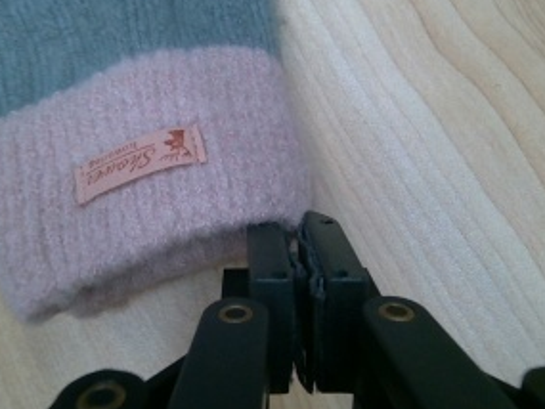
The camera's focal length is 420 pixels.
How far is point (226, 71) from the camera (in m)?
0.104
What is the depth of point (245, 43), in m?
0.098
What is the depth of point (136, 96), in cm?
10.0
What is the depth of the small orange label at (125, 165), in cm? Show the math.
Actual size: about 3.0 cm
Endpoints: (77, 182), (199, 140)
Apparent size = sqrt((199 - 77)^2 + (182 - 140)^2) = 129 px
Depth = focal length * actual size / apparent size = 420 * 3.0 / 129 = 9.8 cm
